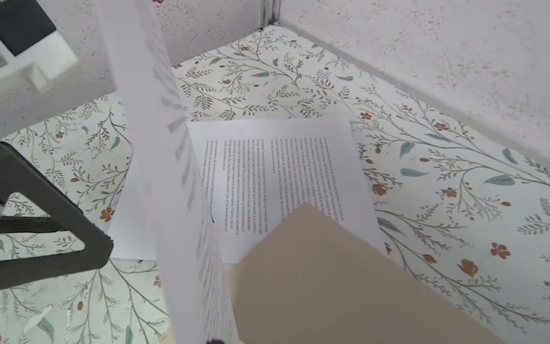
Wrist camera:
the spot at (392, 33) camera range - 562 mm.
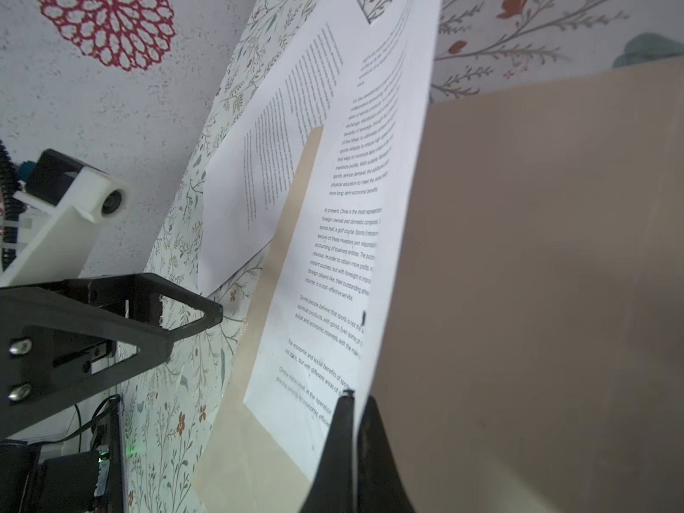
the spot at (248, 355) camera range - 245 mm.
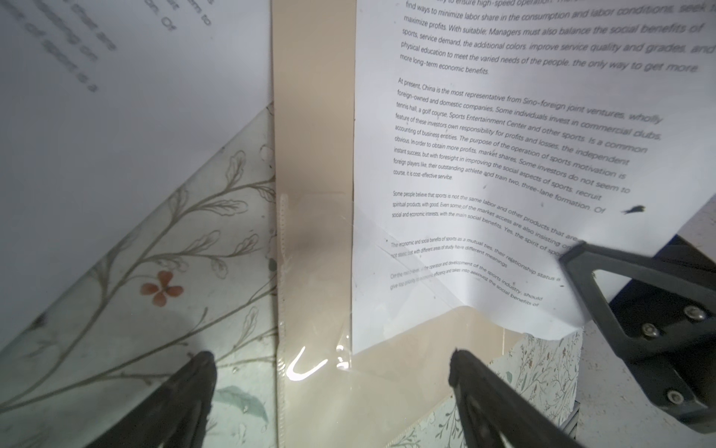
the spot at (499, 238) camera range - 177 mm.
